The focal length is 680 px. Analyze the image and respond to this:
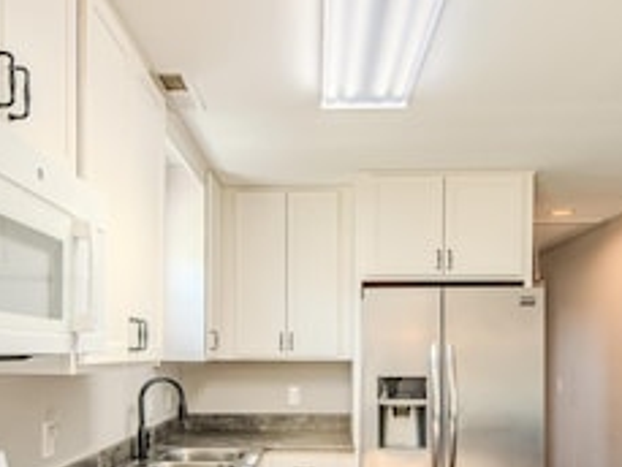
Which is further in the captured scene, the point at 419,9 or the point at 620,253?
the point at 620,253

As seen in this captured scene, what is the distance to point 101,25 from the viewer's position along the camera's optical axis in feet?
6.35

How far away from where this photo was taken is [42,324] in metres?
1.18

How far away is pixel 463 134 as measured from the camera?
10.7 feet

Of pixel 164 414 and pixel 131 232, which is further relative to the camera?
pixel 164 414

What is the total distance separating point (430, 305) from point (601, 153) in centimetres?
111

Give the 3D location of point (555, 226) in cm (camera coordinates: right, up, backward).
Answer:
(187, -1, -550)

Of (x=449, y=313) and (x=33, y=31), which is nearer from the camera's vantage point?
(x=33, y=31)

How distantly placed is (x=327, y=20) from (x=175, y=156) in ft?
3.59

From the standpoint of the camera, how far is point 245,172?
12.6ft

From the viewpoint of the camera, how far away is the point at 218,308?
3943 millimetres

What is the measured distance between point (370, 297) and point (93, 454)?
1670 millimetres

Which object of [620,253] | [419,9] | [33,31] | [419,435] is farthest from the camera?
[620,253]

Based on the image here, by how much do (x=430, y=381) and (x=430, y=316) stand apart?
334mm

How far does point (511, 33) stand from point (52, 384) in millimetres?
1810

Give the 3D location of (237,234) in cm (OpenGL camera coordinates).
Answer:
(-44, -4, -409)

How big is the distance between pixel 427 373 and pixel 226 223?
4.80ft

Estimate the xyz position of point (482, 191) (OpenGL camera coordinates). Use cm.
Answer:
(91, 18, -386)

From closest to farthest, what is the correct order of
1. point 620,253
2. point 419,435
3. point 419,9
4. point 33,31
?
point 33,31 < point 419,9 < point 419,435 < point 620,253

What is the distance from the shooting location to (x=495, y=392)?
345 cm

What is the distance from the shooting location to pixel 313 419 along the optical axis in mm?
4094

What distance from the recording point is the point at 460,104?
2.88 m

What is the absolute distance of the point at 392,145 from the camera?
3.41 m
